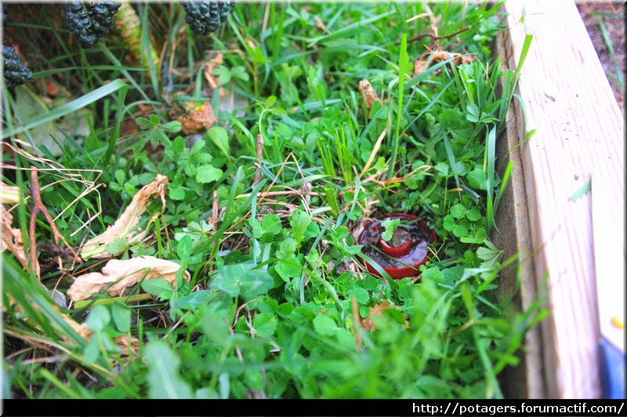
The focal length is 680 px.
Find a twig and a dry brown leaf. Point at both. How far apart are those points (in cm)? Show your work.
Twig: at (48, 219), depth ≈ 70.9 cm
Dry brown leaf: at (122, 276), depth ≈ 72.9 cm
Difference across the image ≈ 9.4 cm
Depth difference = 72.9 - 70.9 = 2.0 cm
Straight-line distance = √(difference across the image² + depth difference²) = √(9.4² + 2.0²) = 9.6 cm
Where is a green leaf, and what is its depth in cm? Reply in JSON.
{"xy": [242, 280], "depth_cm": 68.2}
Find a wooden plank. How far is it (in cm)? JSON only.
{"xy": [521, 246], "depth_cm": 66.5}
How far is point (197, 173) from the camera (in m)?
0.837
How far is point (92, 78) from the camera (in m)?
1.007
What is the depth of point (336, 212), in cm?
80.5
